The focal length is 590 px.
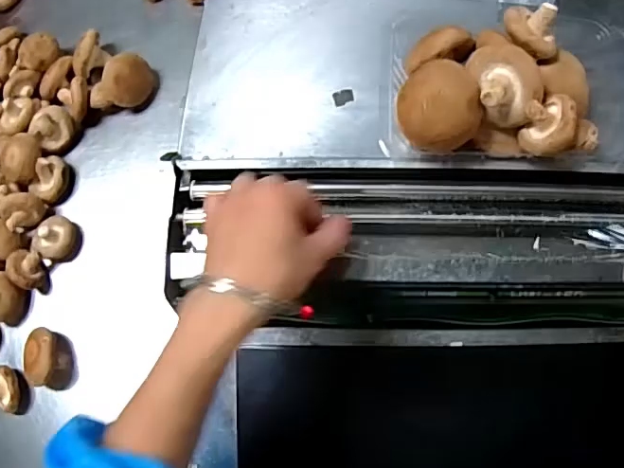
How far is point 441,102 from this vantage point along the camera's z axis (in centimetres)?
35.3

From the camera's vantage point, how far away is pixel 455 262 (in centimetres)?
40.0

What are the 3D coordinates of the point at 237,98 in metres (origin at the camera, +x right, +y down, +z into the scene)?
(-0.061, -0.107, 0.455)

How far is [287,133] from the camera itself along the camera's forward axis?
1.454 feet

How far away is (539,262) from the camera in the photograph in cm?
39.0

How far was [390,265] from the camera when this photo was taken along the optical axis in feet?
1.328

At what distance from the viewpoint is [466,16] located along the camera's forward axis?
1.443 ft

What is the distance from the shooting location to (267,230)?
1.066 feet

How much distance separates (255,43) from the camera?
46.3cm

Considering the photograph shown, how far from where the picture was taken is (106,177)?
640mm
